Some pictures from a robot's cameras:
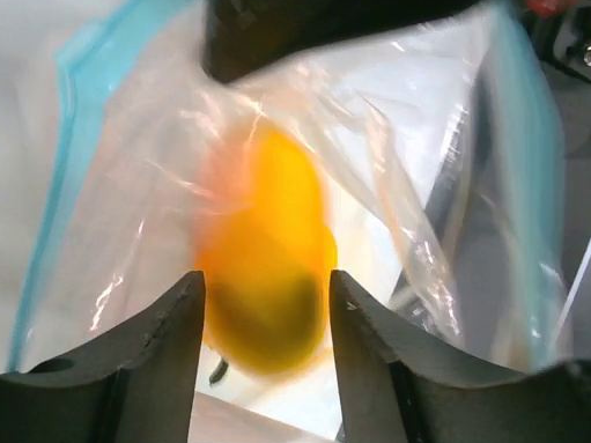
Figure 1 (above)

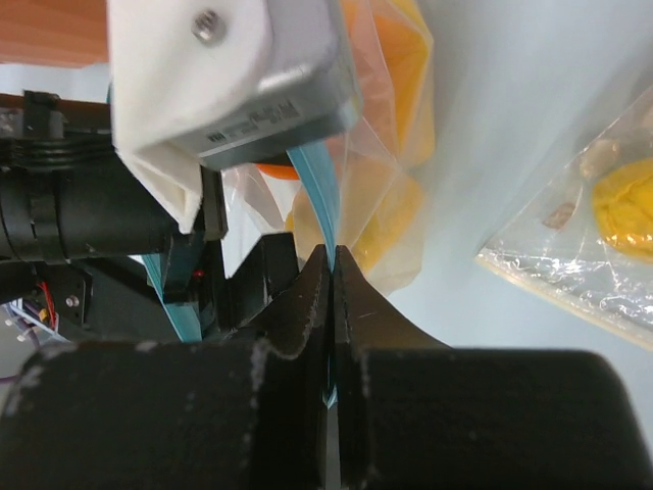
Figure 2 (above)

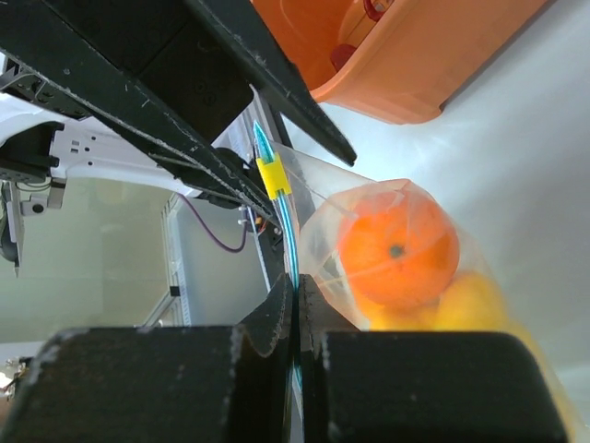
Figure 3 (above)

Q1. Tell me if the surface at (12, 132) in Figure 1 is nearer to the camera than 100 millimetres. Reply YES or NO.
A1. NO.

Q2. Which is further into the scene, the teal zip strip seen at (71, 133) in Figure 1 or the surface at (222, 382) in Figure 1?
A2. surface at (222, 382) in Figure 1

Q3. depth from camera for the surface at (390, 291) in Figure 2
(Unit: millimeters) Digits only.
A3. 309

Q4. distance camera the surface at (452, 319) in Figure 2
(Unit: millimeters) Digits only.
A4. 298

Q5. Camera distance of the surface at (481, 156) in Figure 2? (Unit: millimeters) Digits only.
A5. 271

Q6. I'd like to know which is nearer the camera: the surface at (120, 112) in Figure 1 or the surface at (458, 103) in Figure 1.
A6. surface at (120, 112) in Figure 1

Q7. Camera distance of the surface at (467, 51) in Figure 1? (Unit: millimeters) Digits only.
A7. 318

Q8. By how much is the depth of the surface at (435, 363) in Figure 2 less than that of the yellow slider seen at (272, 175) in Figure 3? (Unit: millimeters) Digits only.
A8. 113

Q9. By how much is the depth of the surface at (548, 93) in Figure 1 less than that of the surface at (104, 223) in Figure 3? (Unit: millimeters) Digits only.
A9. 771

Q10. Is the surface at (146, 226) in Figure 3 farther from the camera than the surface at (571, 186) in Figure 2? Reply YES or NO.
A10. YES.

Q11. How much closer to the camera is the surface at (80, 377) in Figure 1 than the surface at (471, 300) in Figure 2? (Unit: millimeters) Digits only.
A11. 226

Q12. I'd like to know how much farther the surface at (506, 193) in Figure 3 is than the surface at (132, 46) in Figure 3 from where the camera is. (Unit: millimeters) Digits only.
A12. 191

